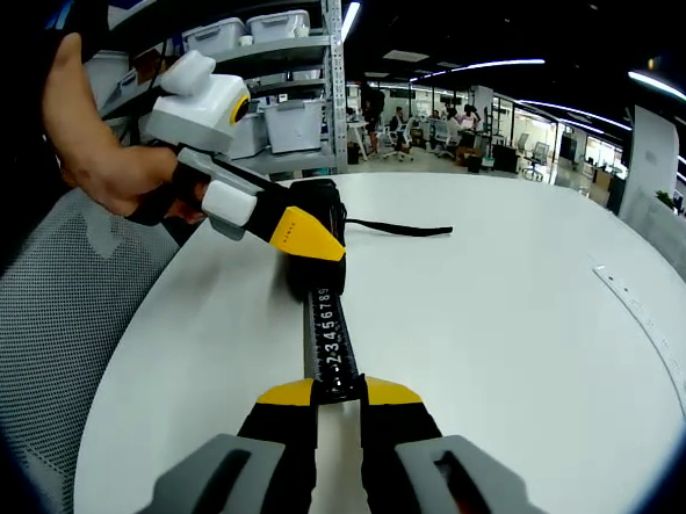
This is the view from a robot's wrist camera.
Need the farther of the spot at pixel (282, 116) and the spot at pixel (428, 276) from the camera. the spot at pixel (282, 116)
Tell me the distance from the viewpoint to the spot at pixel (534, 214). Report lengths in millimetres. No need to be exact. 361 millimetres
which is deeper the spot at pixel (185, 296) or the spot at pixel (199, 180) the spot at pixel (185, 296)
